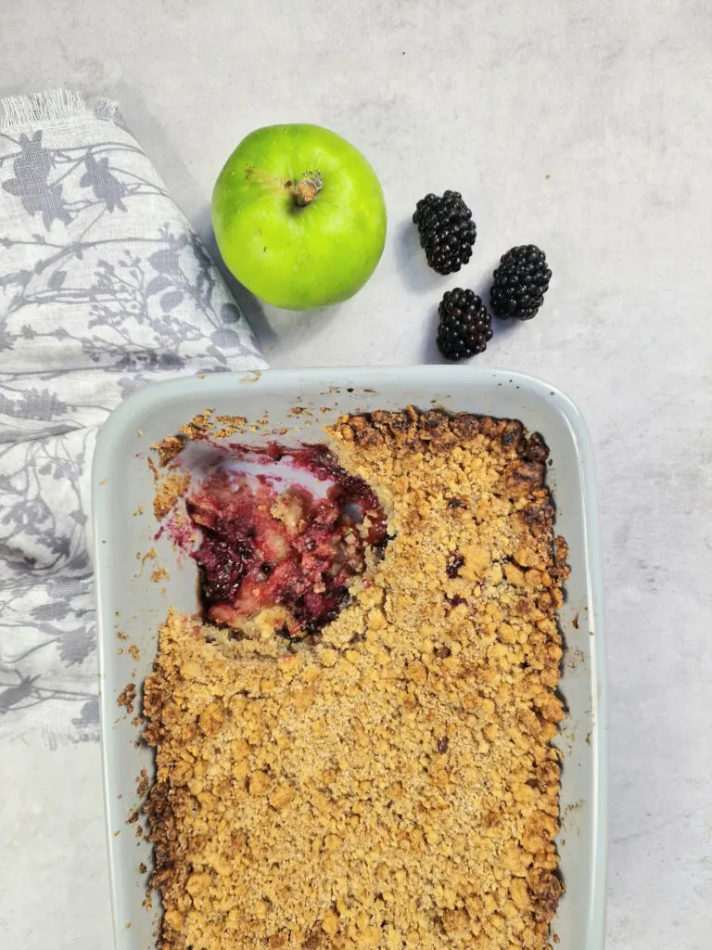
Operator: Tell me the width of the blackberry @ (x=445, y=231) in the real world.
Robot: 23 mm
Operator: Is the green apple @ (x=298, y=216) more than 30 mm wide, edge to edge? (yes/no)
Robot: Yes
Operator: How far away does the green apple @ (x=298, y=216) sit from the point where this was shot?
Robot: 333 mm
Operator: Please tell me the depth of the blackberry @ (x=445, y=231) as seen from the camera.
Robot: 368 mm
